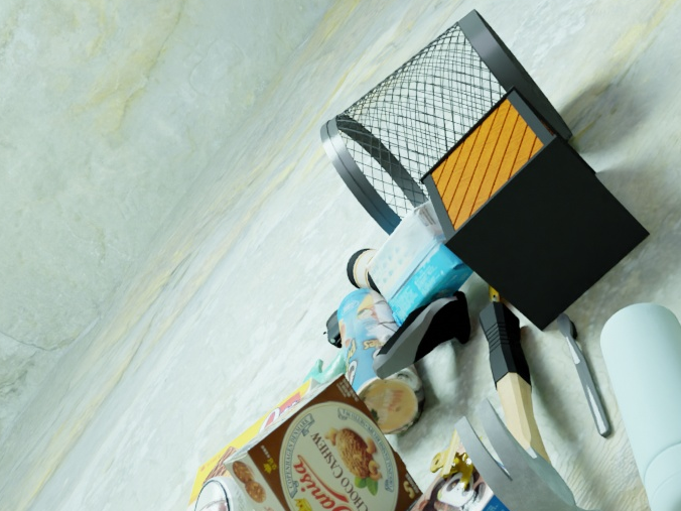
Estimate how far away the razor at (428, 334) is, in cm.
97.6
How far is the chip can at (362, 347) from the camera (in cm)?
106.4
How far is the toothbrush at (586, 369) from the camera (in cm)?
81.4
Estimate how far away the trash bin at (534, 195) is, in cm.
93.6
